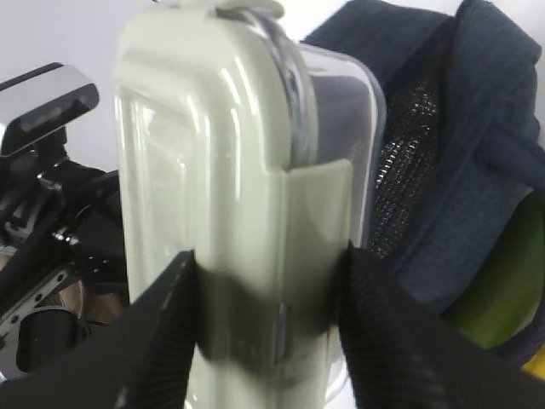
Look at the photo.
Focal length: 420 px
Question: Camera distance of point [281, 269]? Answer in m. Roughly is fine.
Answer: 0.10 meters

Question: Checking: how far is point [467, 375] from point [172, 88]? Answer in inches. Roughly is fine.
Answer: 3 inches

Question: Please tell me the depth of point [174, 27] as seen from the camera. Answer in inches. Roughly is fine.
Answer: 4 inches

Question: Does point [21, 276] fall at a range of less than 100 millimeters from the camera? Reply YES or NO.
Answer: NO

